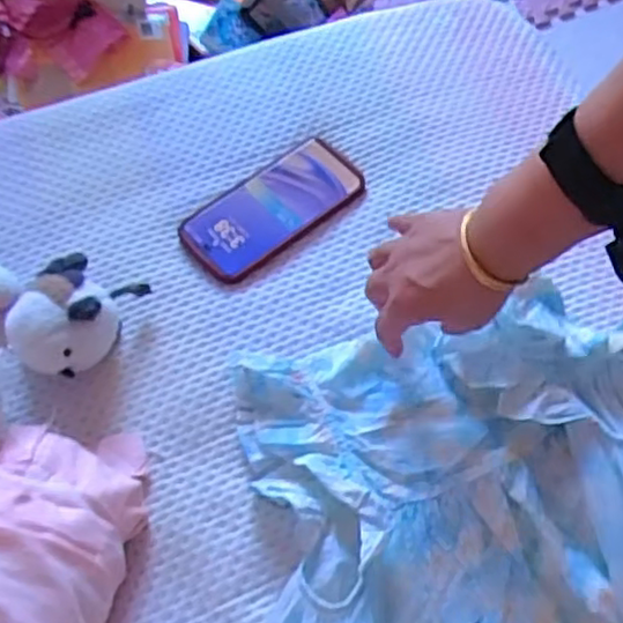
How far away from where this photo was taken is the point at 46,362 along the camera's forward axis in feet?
1.993

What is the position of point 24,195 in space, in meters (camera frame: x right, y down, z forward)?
(-0.269, -0.109, 0.746)

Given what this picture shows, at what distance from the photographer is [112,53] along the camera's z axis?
1.433 metres

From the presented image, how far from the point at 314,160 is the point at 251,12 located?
826mm

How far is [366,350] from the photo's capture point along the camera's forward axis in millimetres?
616

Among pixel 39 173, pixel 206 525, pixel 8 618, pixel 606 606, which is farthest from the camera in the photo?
pixel 39 173

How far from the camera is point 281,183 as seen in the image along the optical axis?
733 mm

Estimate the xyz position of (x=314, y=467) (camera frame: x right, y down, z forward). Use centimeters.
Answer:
(0.3, 11.5, 56.7)

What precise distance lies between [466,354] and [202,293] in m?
0.237

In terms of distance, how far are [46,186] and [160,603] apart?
40.8 cm

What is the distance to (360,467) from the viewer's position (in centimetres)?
57.3

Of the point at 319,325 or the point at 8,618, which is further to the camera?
the point at 319,325

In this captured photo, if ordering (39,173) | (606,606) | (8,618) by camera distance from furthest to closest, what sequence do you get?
1. (39,173)
2. (606,606)
3. (8,618)

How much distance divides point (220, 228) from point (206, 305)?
0.077 meters

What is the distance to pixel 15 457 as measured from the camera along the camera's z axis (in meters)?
0.560

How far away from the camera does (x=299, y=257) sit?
699 millimetres

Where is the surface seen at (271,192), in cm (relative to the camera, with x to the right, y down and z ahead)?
(-3.7, -11.2, 72.9)

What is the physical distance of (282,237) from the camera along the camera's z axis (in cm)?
71.0

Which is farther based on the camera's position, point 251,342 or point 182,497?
point 251,342

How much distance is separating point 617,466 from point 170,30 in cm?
128.1

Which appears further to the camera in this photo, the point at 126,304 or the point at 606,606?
the point at 126,304

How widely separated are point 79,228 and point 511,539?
46.7cm

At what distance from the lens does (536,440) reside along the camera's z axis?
56.8cm
